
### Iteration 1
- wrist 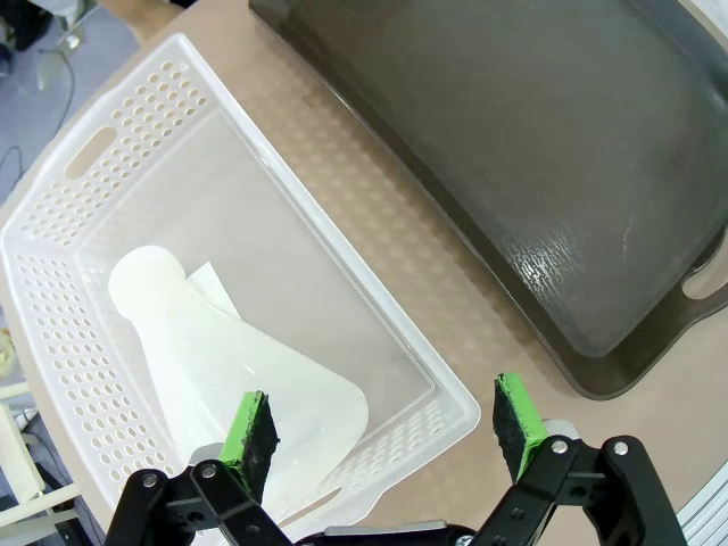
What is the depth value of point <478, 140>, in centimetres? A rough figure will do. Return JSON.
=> {"answer_cm": 25}

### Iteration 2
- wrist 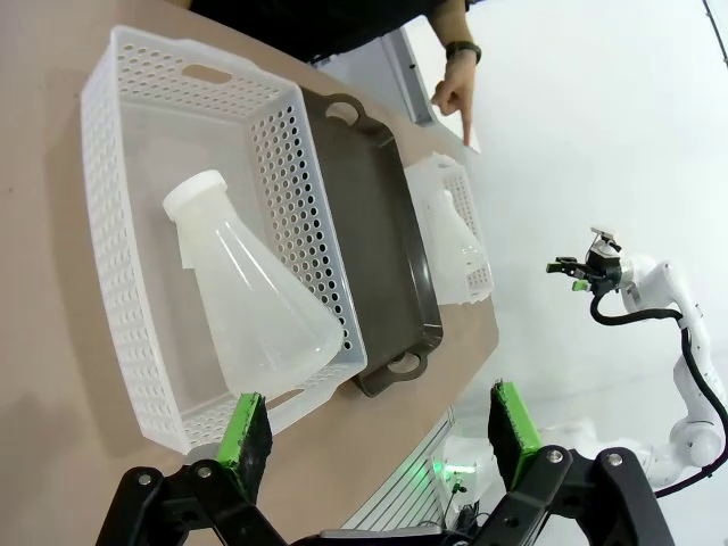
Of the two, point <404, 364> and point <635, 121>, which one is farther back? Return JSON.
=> {"answer": "point <635, 121>"}

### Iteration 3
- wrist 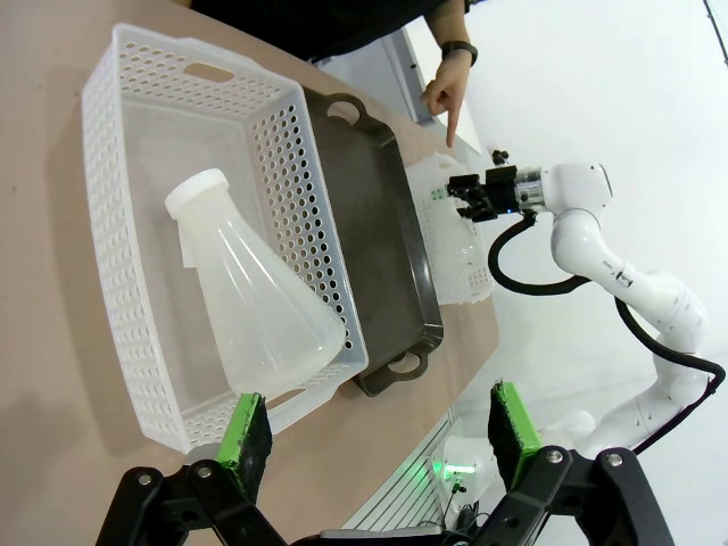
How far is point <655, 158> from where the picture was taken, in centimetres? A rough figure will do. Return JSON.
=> {"answer_cm": 134}
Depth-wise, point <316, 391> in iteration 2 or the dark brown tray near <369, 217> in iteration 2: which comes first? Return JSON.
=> {"answer": "point <316, 391> in iteration 2"}
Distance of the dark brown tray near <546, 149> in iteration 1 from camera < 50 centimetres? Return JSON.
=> {"answer": true}
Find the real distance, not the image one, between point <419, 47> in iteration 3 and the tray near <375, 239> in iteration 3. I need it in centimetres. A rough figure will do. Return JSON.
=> {"answer_cm": 88}
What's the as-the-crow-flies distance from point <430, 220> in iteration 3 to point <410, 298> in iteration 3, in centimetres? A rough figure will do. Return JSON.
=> {"answer_cm": 16}
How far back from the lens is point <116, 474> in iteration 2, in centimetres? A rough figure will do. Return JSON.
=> {"answer_cm": 22}
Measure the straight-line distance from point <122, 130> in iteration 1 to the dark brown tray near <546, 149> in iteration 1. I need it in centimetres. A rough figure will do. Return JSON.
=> {"answer_cm": 29}
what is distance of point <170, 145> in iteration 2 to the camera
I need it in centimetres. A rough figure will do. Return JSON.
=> {"answer_cm": 32}
